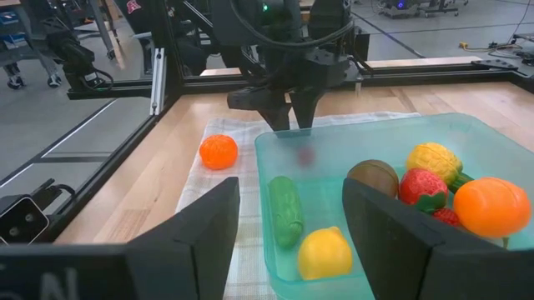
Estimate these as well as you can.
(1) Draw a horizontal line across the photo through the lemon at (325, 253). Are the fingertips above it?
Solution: yes
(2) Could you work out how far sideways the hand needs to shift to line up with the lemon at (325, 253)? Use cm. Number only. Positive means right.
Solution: 3.5
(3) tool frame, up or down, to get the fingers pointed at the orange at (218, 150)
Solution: down
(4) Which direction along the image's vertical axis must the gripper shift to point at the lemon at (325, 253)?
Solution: down
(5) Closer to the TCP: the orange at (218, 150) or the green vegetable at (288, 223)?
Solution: green vegetable
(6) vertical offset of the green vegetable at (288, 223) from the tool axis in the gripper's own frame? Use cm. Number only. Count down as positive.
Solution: 10.0
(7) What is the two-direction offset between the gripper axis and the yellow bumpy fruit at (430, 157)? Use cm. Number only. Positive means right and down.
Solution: 16.9, 5.7
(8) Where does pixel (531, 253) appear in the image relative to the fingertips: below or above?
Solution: below
